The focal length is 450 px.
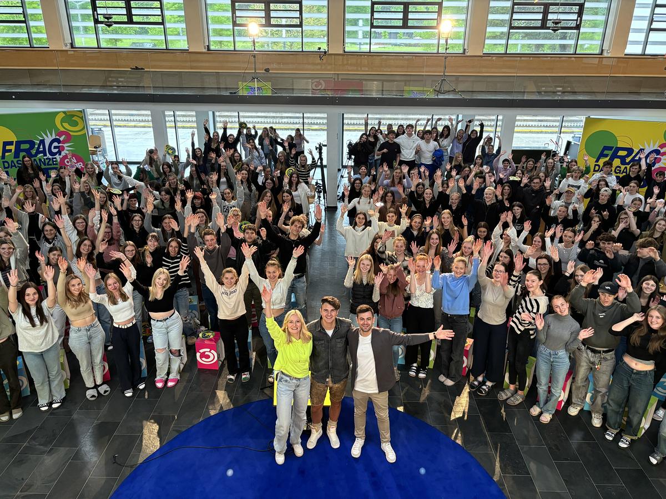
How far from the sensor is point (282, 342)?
4266 millimetres

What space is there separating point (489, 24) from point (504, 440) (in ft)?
49.2

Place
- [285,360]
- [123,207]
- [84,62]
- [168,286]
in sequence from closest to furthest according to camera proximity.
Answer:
[285,360] < [168,286] < [123,207] < [84,62]

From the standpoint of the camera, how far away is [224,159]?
9.66 m

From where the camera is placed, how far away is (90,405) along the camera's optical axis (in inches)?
210

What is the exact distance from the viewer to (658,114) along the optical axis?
1221 cm

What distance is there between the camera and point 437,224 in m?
6.85

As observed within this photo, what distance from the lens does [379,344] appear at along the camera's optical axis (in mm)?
4301

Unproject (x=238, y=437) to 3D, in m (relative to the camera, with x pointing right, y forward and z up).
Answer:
(-1.03, 4.91, -2.06)

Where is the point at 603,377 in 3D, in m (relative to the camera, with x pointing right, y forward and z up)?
(2.99, 4.98, -1.42)

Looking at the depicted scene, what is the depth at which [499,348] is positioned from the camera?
211 inches

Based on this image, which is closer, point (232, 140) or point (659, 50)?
point (232, 140)

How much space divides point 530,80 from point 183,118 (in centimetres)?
1223

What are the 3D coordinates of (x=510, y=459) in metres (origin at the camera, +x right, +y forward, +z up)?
(1.85, 4.68, -2.19)

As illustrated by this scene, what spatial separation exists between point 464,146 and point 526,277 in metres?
7.11

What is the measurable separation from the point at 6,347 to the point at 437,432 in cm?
481

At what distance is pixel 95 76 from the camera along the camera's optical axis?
11922 mm

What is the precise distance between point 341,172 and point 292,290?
1082cm

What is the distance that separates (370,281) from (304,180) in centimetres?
554

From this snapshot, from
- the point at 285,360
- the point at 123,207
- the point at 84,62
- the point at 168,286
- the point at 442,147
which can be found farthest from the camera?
the point at 84,62

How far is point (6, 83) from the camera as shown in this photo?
1176 cm

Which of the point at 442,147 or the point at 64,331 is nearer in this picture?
the point at 64,331

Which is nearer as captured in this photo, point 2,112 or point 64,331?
point 64,331
